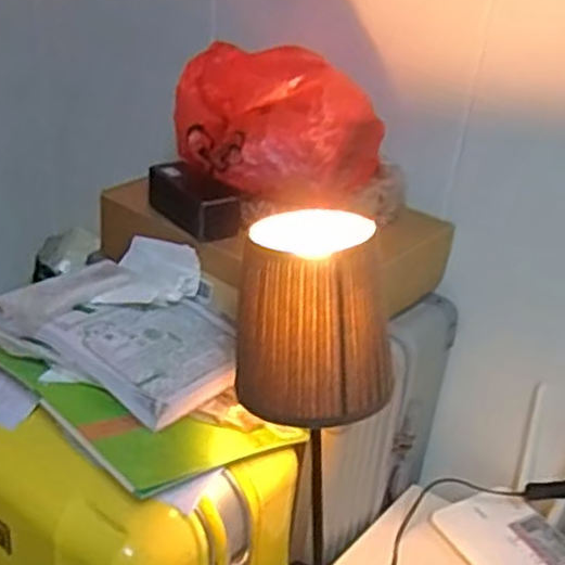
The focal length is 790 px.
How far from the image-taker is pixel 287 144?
867 mm

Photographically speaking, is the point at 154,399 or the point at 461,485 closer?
the point at 154,399

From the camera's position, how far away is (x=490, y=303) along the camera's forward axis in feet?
3.312

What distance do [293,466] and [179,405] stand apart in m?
0.161

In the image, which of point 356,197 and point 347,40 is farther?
point 347,40

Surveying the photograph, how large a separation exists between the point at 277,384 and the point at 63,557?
0.872 feet

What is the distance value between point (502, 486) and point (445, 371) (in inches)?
6.70

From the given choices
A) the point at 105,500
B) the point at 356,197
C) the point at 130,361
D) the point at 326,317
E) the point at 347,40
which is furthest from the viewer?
the point at 347,40

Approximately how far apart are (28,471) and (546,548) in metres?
0.625

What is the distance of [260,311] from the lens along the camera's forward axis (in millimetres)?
656

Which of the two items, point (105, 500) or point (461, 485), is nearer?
point (105, 500)

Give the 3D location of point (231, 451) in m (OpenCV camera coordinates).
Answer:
(-0.050, 0.165, 0.758)

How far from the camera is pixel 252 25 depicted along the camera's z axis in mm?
1067

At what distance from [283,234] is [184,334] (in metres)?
0.231

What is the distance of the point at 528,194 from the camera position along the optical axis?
952mm

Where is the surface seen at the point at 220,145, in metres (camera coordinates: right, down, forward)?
(-0.068, -0.149, 0.875)

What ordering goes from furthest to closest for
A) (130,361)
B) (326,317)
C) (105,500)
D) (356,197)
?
(356,197)
(130,361)
(105,500)
(326,317)

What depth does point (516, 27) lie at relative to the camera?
87.9 centimetres

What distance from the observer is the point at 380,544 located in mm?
964

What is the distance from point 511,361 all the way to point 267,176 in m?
0.404

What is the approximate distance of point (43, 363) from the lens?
78.2 centimetres

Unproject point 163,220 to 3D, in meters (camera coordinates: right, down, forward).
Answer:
(-0.149, -0.077, 0.987)

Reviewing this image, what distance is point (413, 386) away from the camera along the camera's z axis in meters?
0.968
